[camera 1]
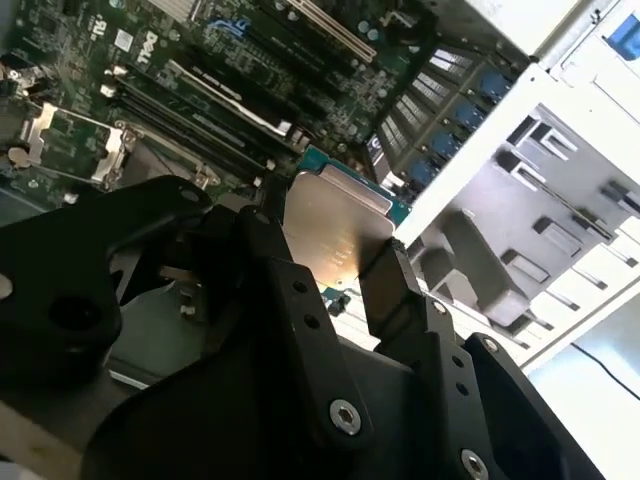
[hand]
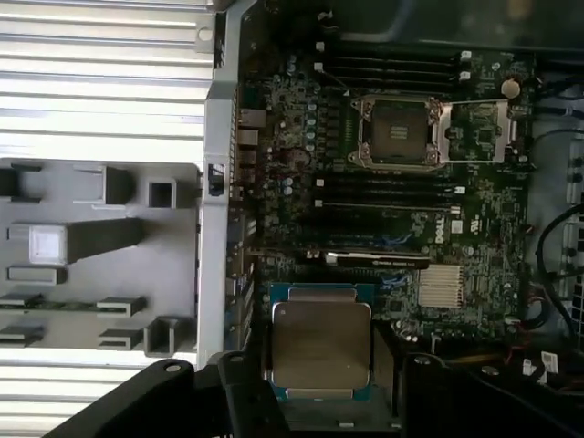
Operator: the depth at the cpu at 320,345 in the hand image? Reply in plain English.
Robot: Along the camera's viewing axis, the cpu at 320,345 in the hand image is 15.5 cm out.
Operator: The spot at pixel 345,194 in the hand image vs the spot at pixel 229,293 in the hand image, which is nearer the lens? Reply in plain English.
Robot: Looking at the spot at pixel 345,194 in the hand image and the spot at pixel 229,293 in the hand image, what sits nearer the lens is the spot at pixel 229,293 in the hand image.
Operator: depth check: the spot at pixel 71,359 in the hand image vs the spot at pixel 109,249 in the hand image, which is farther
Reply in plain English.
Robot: Seen from the camera, of the spot at pixel 71,359 in the hand image and the spot at pixel 109,249 in the hand image the further one is the spot at pixel 71,359 in the hand image.
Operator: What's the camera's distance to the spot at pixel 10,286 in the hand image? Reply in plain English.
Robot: The spot at pixel 10,286 in the hand image has a depth from the camera of 39.0 cm.
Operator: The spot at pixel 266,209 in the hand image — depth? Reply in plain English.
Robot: In camera coordinates, the spot at pixel 266,209 in the hand image has a depth of 37.7 cm.
